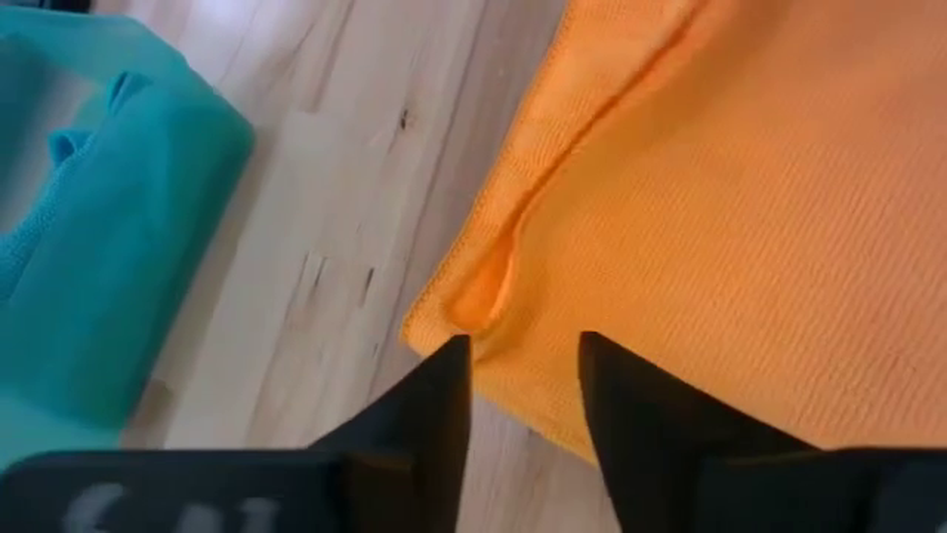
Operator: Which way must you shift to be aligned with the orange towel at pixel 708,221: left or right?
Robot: right
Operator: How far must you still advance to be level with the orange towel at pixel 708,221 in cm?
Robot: 5.8
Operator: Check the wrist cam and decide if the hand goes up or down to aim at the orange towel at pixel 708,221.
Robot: up
